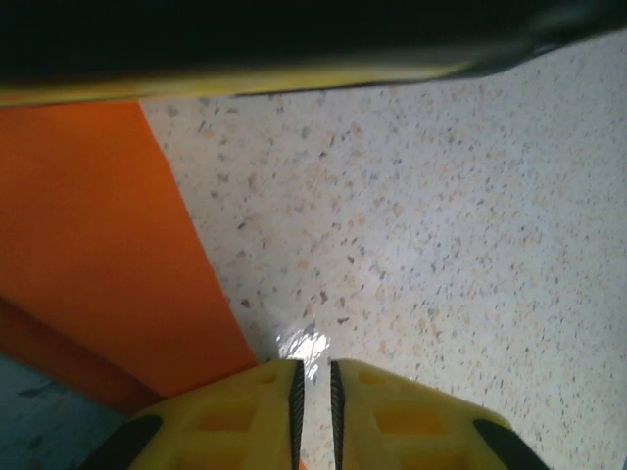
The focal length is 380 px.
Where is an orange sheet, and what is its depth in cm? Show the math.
Position in the image: (103, 259)
Endpoints: (29, 109), (156, 393)
Size in pixels = sqrt((156 - 29)**2 + (393 - 109)**2) = 311 px
True size ~ 5.6 cm
Distance from the camera = focal length * true size / size in pixels = 380 * 5.6 / 311 = 6.8 cm
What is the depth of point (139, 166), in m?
0.075
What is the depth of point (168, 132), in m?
0.084
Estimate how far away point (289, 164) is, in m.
0.103
